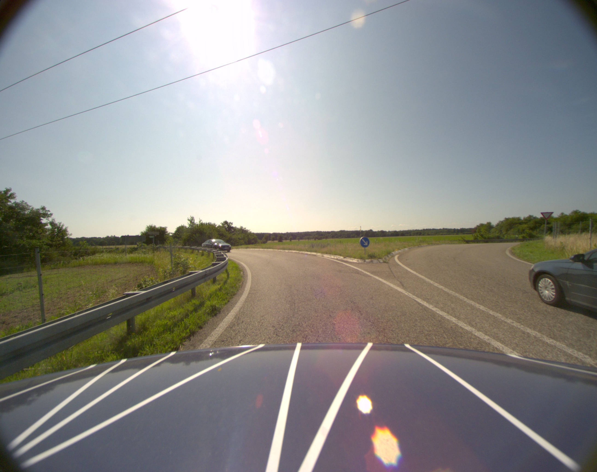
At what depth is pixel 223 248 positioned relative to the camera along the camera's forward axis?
21630 millimetres

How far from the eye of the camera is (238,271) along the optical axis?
10.3 meters

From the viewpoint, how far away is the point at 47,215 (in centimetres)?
2004

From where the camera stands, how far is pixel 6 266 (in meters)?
16.7

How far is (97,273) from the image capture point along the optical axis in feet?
52.2

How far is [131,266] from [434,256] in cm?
2464

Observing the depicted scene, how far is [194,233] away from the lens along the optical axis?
165 feet

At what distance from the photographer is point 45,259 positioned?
19603 millimetres

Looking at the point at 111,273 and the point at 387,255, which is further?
the point at 111,273

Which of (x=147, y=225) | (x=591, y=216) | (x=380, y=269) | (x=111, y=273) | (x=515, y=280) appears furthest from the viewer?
(x=591, y=216)

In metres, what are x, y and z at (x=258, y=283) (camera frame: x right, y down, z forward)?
(-1.52, 1.64, 7.69)

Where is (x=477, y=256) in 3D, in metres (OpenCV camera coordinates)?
(10.92, 1.12, 12.88)

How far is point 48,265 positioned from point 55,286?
11.8 m

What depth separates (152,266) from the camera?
59.5 ft

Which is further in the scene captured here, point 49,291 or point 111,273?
point 111,273

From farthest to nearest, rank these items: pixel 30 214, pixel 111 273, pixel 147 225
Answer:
1. pixel 147 225
2. pixel 30 214
3. pixel 111 273

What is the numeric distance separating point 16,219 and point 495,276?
34.3 m

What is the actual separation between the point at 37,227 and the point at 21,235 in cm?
214

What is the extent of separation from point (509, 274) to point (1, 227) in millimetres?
33230

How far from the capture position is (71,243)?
81.1 ft

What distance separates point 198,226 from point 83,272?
3701 cm

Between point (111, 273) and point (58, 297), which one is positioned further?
point (111, 273)

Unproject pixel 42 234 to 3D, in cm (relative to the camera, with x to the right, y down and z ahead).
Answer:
(-2731, -40, 2230)
